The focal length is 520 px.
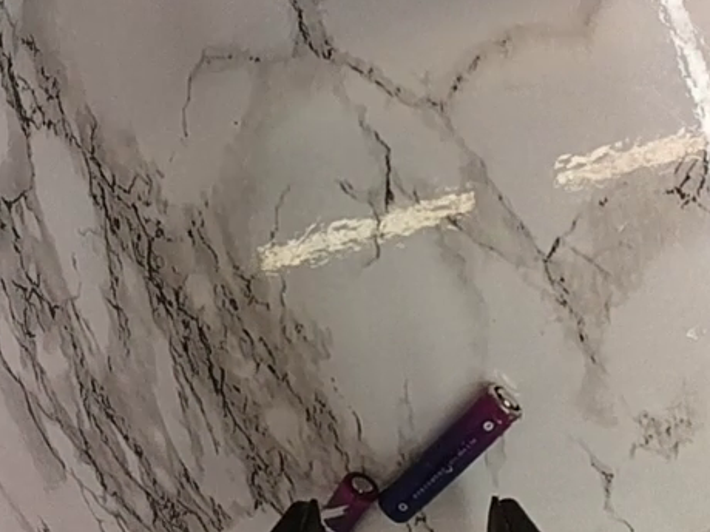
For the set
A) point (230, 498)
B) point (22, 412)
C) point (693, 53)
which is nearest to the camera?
point (693, 53)

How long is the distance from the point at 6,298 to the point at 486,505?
175mm

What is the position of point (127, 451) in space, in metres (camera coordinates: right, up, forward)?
(-0.076, -0.061, 0.155)

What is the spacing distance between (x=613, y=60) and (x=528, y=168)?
0.03 m

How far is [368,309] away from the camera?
0.401 ft

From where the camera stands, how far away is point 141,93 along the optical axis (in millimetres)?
133

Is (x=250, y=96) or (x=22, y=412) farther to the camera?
(x=22, y=412)

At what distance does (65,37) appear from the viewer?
0.459 ft

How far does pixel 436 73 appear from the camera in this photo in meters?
0.11

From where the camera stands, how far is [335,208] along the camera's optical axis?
12.1cm

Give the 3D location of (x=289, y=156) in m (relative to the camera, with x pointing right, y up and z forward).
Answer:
(-0.016, 0.026, 0.122)

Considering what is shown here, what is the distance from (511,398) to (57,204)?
0.14 m

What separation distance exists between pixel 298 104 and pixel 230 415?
8.5 centimetres

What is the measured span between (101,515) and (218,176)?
0.14 meters

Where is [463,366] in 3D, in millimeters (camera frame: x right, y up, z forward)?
(25, -23, 117)

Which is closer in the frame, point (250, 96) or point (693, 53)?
point (693, 53)

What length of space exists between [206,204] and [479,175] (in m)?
0.07

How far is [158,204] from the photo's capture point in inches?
5.35

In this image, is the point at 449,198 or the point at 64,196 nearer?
the point at 449,198

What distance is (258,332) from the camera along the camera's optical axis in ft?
0.43

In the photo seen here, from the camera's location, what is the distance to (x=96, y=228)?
0.14 m

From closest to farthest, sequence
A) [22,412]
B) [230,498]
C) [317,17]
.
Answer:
[317,17] → [230,498] → [22,412]

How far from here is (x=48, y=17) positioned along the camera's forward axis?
0.464ft
